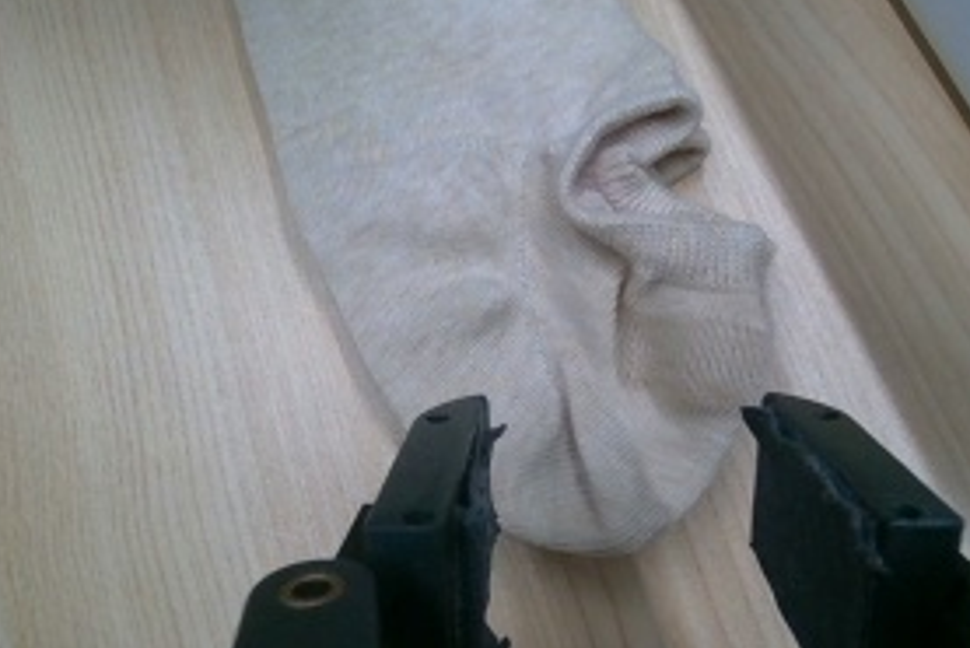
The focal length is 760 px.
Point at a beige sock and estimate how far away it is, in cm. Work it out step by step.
Position in the image: (481, 103)
Edge pixels: (341, 313), (701, 133)
Size in the image = sqrt((701 - 341)**2 + (313 - 133)**2) = 402 px
Actual size ~ 8.4 cm
Distance = focal length * actual size / size in the image = 760 * 8.4 / 402 = 15.9 cm
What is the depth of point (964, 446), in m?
0.147
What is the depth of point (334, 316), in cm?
15.8
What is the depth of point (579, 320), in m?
0.149
